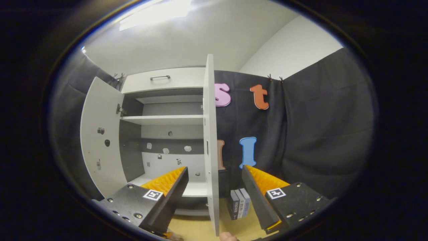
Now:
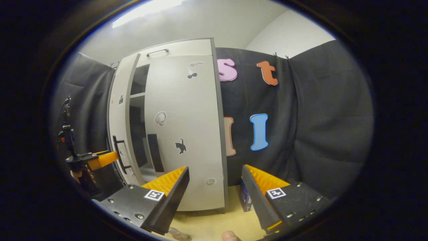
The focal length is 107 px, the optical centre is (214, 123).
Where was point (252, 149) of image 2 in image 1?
[240, 167]
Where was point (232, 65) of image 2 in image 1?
[227, 90]
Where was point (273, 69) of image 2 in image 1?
[265, 92]
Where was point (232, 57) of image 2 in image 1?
[227, 81]
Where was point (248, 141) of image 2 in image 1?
[237, 161]
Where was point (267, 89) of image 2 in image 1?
[258, 113]
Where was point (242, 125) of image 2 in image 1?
[232, 147]
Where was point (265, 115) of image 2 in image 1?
[254, 138]
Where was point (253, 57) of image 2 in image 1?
[248, 81]
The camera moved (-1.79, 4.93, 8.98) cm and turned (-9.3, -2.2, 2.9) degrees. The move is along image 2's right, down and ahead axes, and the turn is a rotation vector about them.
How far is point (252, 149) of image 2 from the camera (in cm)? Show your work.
In image 1: (240, 167)
Lens distortion: too large to triangulate
Estimated depth ≈ 75.3 cm
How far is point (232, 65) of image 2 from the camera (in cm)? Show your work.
In image 1: (227, 90)
Lens distortion: too large to triangulate
Estimated depth ≈ 72.1 cm
